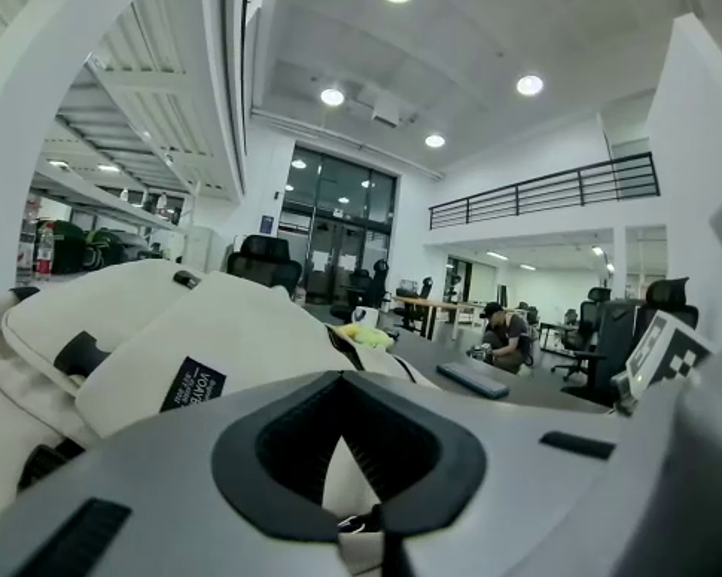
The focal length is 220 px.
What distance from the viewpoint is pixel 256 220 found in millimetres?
4951

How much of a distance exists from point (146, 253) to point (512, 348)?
3.694 meters

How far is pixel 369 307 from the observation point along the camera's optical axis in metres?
2.631

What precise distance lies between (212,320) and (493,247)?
674.5 cm

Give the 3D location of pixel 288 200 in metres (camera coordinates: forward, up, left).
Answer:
(5.498, 2.377, 1.947)

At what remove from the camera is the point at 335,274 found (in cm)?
626.1

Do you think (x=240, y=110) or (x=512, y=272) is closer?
(x=240, y=110)

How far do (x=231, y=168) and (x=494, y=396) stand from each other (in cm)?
394.2

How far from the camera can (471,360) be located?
2.141 feet

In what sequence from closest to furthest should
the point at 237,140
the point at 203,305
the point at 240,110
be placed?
the point at 203,305
the point at 240,110
the point at 237,140

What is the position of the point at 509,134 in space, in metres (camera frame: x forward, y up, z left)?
(4.673, 3.998, -4.148)

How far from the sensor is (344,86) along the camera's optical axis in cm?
427.3

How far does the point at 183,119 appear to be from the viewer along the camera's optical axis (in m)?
1.825

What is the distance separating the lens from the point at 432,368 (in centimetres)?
54.2

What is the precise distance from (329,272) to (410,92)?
205.97 inches

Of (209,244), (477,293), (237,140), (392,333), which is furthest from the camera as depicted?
(477,293)

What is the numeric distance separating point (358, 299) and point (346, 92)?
213.85 inches

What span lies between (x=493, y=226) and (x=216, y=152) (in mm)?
5870

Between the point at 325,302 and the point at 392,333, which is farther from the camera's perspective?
the point at 325,302

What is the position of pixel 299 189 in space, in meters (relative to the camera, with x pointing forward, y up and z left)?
(5.595, 2.713, 1.653)

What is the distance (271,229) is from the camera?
512.1 cm

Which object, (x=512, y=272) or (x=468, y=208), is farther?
(x=512, y=272)

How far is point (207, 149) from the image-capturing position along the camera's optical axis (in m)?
2.634
